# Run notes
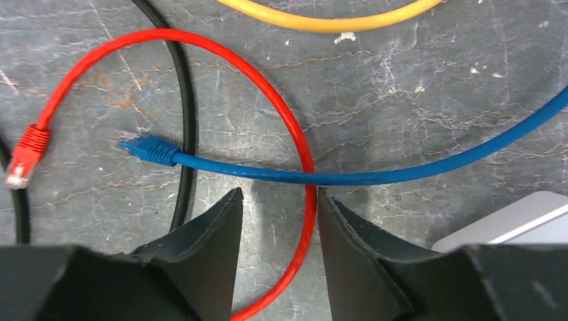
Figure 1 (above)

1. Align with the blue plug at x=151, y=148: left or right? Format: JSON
{"answer": "left"}
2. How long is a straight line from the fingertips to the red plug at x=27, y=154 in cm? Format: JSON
{"answer_cm": 16.1}
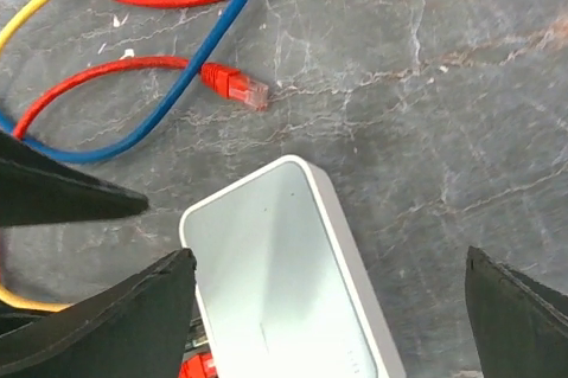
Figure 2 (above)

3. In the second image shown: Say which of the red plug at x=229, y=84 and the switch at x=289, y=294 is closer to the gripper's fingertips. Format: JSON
{"answer": "switch"}
